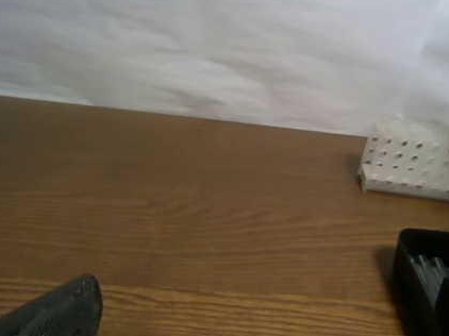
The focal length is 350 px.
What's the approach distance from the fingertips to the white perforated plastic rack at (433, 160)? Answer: 0.356 m
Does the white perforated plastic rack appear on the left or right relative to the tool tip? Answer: Right
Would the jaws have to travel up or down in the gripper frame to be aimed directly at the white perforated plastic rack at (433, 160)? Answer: Down
